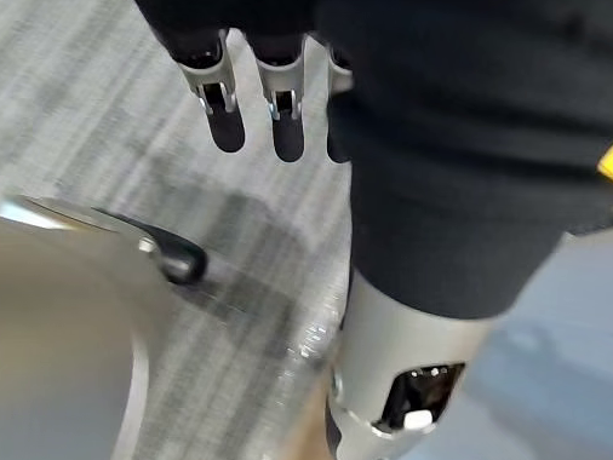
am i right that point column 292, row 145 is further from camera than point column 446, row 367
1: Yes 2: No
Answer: 1
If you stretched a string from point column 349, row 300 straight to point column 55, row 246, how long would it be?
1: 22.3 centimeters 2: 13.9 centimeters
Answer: 2
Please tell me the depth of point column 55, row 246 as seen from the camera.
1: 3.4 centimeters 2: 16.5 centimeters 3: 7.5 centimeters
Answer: 2
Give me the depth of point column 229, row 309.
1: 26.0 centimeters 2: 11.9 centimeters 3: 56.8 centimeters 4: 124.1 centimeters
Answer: 3
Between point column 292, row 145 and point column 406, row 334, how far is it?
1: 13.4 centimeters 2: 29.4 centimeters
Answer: 1
